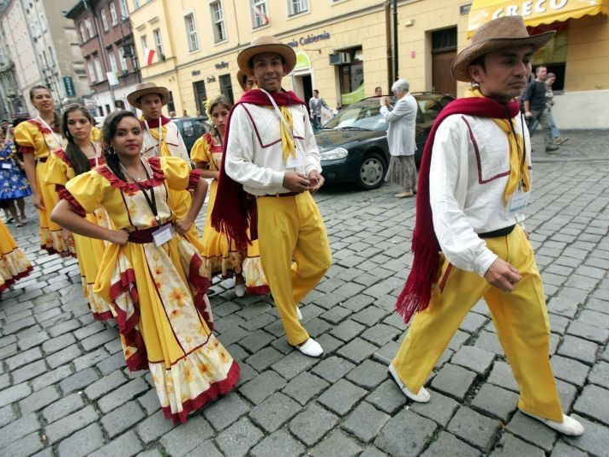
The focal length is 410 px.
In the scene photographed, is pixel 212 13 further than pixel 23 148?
Yes

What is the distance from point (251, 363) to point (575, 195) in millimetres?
5443

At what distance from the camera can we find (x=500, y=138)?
1774 mm

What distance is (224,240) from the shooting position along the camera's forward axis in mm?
3871

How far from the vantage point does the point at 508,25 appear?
1.64 metres

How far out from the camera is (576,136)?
1070 centimetres

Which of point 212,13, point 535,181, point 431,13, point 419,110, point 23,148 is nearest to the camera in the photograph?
point 23,148

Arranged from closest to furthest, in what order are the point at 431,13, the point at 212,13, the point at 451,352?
the point at 451,352 < the point at 431,13 < the point at 212,13

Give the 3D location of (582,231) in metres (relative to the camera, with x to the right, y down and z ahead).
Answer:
(3.12, 0.04, 4.60)

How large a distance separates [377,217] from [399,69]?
11.3m

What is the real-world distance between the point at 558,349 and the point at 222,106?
128 inches

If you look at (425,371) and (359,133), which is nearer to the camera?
(425,371)

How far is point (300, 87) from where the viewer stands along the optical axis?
64.3ft

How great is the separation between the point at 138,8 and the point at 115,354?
30521mm

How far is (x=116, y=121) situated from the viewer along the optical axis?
229 centimetres

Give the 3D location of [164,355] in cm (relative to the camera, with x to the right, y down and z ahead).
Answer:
(-81, 73, 238)

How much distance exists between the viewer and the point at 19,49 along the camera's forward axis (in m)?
52.9

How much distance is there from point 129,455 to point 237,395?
0.65 m

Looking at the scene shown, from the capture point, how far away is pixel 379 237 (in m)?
5.12

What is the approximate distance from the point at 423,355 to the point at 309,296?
1691 millimetres

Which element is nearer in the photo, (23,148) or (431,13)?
(23,148)

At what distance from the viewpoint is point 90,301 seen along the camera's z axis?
12.2 ft

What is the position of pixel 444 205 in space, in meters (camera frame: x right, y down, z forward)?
(0.58, -0.10, 1.72)
